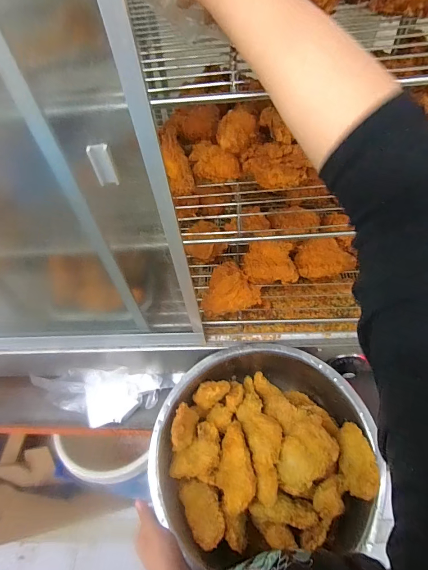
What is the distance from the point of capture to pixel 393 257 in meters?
0.203

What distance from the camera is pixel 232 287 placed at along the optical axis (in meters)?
0.545

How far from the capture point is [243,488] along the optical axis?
1.584 feet

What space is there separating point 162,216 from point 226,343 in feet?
0.998

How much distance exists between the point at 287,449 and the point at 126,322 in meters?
0.318

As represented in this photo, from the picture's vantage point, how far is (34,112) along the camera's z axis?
0.260 m

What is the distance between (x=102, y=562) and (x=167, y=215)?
1.532 meters

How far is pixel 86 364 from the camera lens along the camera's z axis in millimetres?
675

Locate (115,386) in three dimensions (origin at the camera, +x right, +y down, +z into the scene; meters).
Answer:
(-0.203, 0.210, 0.673)

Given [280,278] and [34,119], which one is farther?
[280,278]

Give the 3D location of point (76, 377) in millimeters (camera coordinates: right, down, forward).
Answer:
(-285, 193, 680)

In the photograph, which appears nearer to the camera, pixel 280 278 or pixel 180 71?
pixel 180 71

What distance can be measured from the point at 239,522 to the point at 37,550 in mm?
1304

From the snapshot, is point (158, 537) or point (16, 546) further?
point (16, 546)

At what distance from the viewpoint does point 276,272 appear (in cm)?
56.6

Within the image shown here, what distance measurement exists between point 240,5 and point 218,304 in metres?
0.391

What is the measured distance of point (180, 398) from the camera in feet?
1.788

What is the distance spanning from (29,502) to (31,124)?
1.642m

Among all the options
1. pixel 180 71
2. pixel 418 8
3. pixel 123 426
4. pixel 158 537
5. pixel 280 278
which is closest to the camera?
pixel 180 71

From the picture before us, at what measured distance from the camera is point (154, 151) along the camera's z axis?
27.9cm

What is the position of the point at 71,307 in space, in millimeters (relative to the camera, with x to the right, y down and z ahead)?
(-246, 39, 566)

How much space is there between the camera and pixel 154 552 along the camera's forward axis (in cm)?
44.6

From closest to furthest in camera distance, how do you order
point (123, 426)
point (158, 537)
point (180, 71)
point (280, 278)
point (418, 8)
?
point (180, 71)
point (418, 8)
point (158, 537)
point (280, 278)
point (123, 426)
